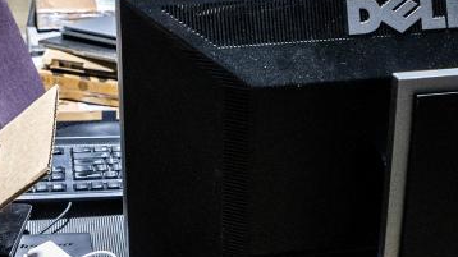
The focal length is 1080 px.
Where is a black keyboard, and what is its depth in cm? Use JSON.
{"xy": [81, 171], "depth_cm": 128.7}
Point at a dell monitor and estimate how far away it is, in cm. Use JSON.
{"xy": [374, 133], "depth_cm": 87.6}
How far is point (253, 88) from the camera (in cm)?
84.9
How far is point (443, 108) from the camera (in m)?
0.84
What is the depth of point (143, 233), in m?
0.90
